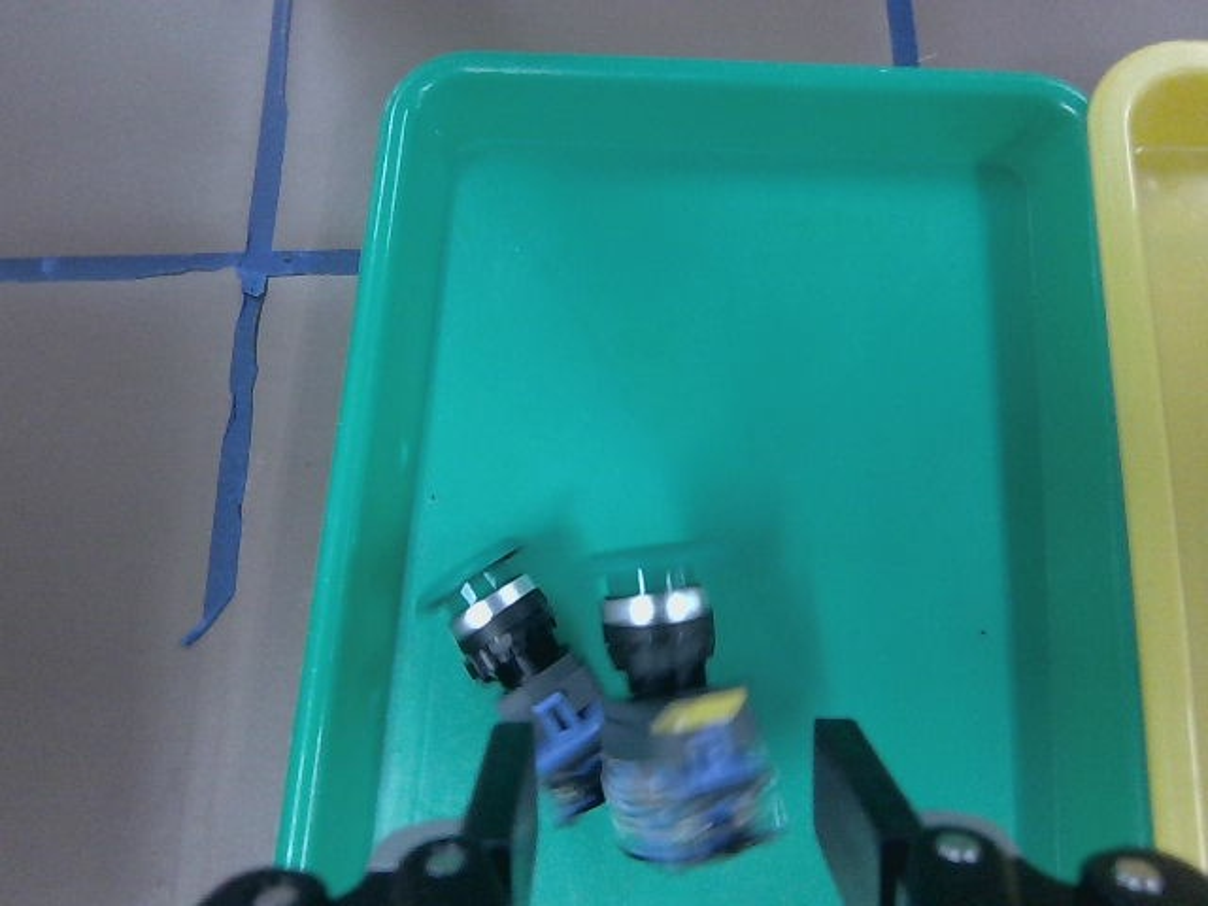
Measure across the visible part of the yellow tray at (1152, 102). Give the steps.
Actual size ≈ 22.7 cm
Opposite edges: (1149, 48), (1149, 755)
Apparent size = 755 - 48 = 707 px
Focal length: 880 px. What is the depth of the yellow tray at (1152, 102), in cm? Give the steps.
Distance = focal length × actual size / apparent size = 880 × 22.7 / 707 = 28.3 cm
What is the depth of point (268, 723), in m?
0.281
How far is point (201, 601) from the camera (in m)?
0.290
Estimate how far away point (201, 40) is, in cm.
33.9
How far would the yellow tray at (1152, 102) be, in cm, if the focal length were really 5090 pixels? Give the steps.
Distance = focal length × actual size / apparent size = 5090 × 22.7 / 707 = 163.4 cm
